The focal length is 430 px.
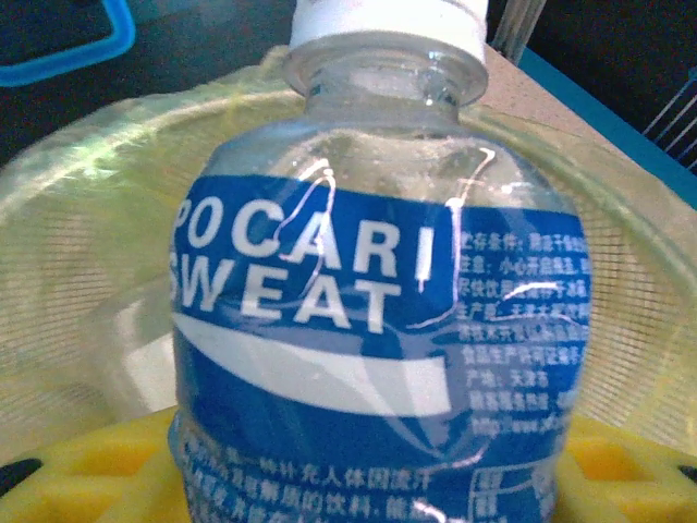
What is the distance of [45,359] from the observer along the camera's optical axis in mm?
165

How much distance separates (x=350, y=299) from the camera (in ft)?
0.172

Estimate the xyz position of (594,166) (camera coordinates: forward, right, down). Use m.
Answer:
(0.152, 0.089, -0.034)

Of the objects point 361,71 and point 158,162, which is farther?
point 158,162

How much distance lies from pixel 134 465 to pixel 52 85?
1.410 feet

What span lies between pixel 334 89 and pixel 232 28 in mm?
431

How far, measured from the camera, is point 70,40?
0.360 meters

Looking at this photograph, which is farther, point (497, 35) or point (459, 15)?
point (497, 35)

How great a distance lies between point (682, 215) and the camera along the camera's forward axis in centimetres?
13.8

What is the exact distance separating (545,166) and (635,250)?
4.3 cm

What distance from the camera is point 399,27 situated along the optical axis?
0.069m

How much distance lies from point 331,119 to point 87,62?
420 mm

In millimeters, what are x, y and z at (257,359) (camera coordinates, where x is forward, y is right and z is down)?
(52, -11, 12)

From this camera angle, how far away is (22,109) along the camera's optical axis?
1.239 ft

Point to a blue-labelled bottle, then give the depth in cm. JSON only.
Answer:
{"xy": [370, 361], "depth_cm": 5.1}

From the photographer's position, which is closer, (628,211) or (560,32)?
(628,211)

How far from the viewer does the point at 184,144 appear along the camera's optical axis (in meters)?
0.168

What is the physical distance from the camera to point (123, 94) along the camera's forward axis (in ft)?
1.372
